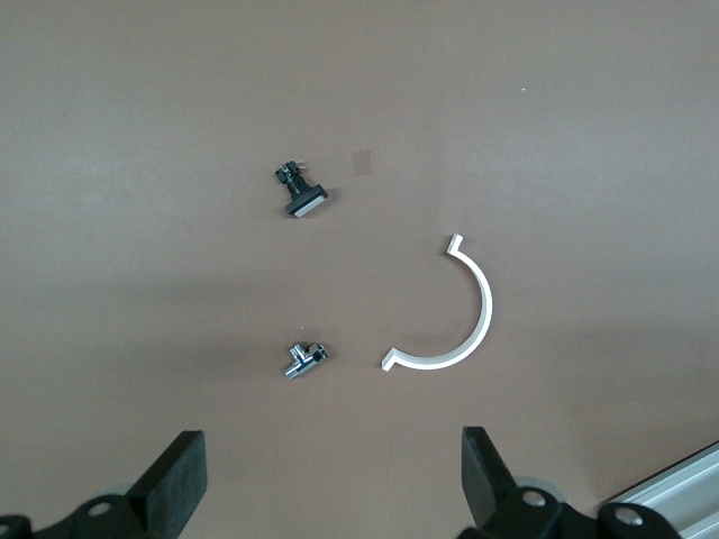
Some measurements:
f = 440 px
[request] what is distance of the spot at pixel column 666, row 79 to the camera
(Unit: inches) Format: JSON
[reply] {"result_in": 20.6}
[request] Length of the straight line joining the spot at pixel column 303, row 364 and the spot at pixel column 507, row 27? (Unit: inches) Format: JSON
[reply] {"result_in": 19.0}
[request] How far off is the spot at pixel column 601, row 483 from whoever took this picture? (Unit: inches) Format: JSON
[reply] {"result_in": 23.2}
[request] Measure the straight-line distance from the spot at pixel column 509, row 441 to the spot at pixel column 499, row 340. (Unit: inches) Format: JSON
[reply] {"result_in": 5.6}
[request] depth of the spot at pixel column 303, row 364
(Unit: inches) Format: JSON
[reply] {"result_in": 22.1}
